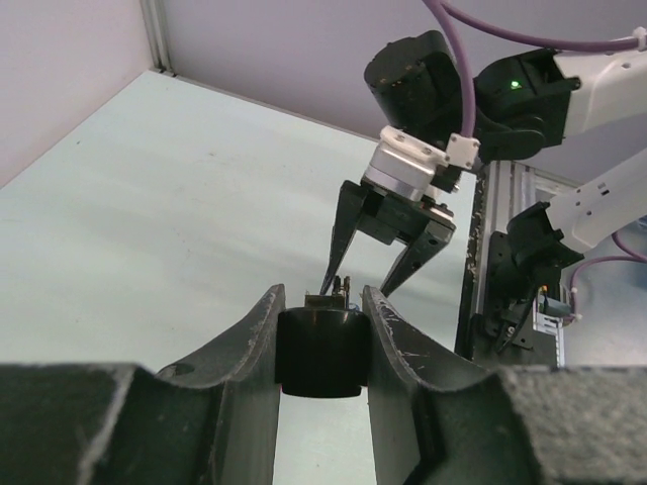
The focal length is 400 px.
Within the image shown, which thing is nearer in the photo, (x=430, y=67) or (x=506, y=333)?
(x=430, y=67)

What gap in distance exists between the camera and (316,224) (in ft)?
2.071

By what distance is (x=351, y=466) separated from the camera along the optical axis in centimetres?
43.2

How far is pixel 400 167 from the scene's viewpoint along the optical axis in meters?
0.267

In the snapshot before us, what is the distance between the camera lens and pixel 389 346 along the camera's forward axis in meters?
0.102

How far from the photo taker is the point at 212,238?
588mm

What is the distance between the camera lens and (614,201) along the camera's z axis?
0.432m

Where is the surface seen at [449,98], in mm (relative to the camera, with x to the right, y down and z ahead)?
(103, -124, 331)

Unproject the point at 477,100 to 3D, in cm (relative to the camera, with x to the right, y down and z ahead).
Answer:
(13.2, -12.8, 34.5)

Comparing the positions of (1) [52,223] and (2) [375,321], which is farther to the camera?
(1) [52,223]

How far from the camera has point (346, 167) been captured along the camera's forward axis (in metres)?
0.721

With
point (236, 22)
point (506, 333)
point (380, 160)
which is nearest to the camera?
point (380, 160)

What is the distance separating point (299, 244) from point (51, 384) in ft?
1.864

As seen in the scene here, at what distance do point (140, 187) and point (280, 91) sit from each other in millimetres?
363

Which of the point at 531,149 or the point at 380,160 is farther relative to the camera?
the point at 531,149

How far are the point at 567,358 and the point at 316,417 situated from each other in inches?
14.48

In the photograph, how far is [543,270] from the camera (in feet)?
1.625

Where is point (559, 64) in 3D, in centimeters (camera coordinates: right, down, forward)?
(18.9, -14.8, 31.8)

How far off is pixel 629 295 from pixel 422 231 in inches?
20.25

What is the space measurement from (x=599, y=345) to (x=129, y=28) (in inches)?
37.83

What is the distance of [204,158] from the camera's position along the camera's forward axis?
2.251 ft

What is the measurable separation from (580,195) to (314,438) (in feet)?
1.377

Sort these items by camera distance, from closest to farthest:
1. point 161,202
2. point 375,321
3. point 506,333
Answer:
point 375,321 → point 506,333 → point 161,202
